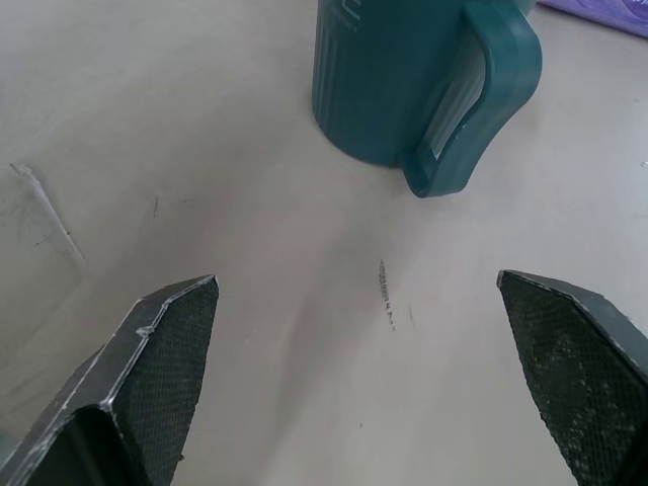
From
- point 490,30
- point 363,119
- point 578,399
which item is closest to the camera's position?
point 578,399

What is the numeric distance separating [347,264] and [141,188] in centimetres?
8.9

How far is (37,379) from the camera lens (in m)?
0.125

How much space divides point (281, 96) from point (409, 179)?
0.073m

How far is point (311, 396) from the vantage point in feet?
0.427

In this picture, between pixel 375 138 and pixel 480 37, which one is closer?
pixel 480 37

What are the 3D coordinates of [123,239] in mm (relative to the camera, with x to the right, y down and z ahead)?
(-74, -1, 150)

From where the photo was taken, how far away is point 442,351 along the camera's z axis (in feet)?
0.460

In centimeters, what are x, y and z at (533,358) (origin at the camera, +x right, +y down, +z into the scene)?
(4.6, 2.5, 8.5)

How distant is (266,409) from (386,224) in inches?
3.30

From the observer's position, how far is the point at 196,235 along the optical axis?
15.3cm

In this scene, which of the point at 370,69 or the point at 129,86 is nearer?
the point at 370,69

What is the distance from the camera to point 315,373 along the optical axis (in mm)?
134

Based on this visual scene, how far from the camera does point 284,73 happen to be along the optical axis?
0.197m

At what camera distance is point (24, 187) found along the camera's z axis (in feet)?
0.514

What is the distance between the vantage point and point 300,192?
0.550 ft

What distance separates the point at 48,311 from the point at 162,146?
3.10 inches

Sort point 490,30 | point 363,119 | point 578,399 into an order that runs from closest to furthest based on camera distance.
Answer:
point 578,399, point 490,30, point 363,119

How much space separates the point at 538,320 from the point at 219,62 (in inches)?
7.17

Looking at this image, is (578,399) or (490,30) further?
(490,30)

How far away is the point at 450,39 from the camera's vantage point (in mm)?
126

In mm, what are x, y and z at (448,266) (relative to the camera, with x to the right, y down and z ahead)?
(51, 9, 157)
